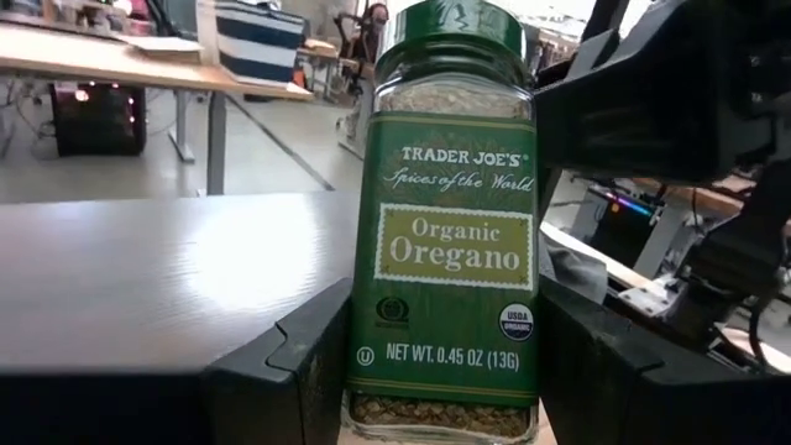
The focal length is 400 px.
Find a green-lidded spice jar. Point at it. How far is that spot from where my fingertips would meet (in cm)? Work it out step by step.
Where the fingertips would meet: pixel (435, 295), depth ~ 11.0 cm
Green-lidded spice jar: pixel (443, 381), depth ~ 8.5 cm
Forward = object depth - fingertip depth = 8.5 - 11.0 = -2.5 cm
Right of the fingertips ~ -0.1 cm
Down from the fingertips ~ 1.4 cm
Straight-line distance = sqrt(forward**2 + right**2 + down**2) = sqrt((-2.5)**2 + (-0.1)**2 + 1.4**2) = 2.9 cm
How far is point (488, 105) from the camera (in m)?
0.100
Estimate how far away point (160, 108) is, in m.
3.447
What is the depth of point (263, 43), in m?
1.518
